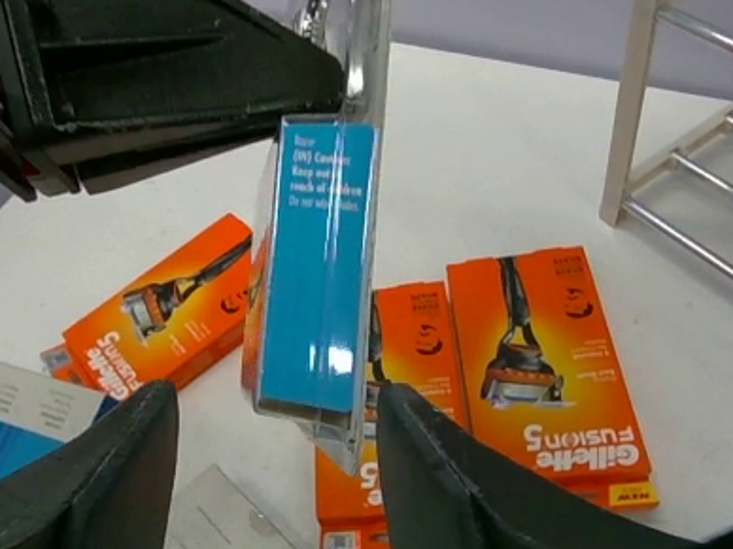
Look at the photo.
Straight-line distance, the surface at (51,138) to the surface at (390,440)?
About 4.2 inches.
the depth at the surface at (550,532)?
About 2.9 inches.
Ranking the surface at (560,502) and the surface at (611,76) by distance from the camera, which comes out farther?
The surface at (611,76).
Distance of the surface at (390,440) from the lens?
About 5.1 inches.
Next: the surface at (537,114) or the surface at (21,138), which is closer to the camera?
The surface at (21,138).
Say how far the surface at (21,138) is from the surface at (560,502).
About 5.6 inches.
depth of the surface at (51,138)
About 6.6 inches.
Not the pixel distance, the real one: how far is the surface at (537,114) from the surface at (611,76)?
About 3.1 inches.
